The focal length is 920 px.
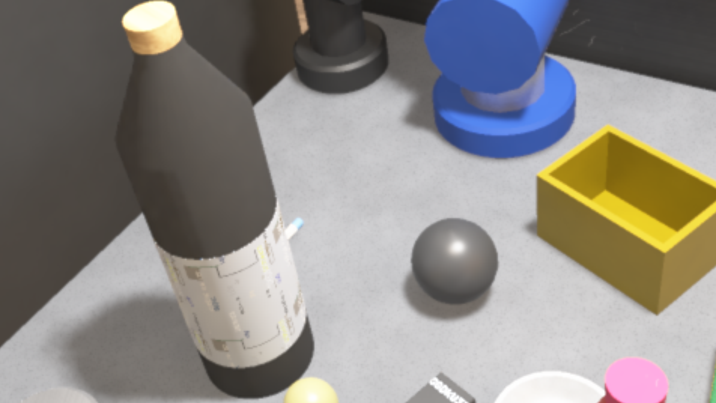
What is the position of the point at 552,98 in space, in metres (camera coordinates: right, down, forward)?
(0.176, -0.094, 0.845)

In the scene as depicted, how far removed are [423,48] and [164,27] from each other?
20.54 inches

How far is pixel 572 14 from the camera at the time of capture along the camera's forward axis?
0.916m

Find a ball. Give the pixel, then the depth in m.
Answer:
(455, 260), 0.687 m

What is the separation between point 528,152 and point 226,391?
34.6cm

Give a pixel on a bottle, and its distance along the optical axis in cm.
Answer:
(212, 209), 55.8 cm

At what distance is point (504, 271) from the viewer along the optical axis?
0.751 meters

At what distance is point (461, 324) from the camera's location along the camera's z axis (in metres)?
0.719

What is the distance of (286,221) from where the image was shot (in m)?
0.824

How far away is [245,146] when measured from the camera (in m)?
0.552

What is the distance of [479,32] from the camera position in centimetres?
76.7

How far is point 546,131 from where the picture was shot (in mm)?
830

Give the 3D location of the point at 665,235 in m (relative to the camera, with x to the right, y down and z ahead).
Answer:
(0.244, 0.026, 0.753)

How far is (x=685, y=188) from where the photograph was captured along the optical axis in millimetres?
719
